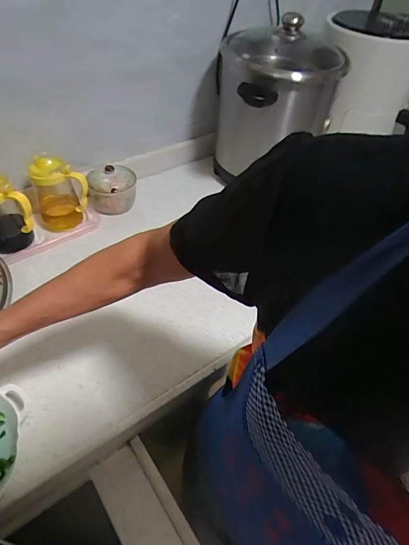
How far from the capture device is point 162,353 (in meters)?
0.618

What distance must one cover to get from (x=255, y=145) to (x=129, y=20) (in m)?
0.383

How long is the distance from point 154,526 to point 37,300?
356 millimetres

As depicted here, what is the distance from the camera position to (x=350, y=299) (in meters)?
0.211

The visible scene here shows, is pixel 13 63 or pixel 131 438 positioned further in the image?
pixel 13 63

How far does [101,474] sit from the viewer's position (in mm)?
524

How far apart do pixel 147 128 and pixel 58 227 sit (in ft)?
1.097

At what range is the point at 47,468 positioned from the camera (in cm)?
48.1

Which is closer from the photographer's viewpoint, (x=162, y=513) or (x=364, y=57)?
(x=162, y=513)

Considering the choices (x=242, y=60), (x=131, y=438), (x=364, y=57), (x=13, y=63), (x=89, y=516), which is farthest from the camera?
(x=364, y=57)

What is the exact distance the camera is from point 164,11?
2.506 feet

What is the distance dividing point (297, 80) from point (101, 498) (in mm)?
808

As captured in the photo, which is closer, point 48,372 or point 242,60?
point 48,372

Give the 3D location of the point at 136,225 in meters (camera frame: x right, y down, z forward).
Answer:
(-0.162, -0.112, 0.849)

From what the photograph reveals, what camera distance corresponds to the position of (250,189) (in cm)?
27.0

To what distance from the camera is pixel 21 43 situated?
603mm

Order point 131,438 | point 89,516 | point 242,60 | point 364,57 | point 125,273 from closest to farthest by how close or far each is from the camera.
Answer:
point 125,273
point 89,516
point 131,438
point 242,60
point 364,57

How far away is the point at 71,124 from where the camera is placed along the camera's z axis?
0.772 meters

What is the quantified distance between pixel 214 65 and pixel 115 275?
70.5cm

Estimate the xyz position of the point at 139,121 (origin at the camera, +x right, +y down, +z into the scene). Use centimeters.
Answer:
(-15.8, -37.0, 86.9)

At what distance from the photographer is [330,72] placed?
27.77 inches

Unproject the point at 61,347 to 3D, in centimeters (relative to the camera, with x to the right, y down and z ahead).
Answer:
(-24.5, 12.7, 60.8)

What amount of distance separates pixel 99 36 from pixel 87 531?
844mm
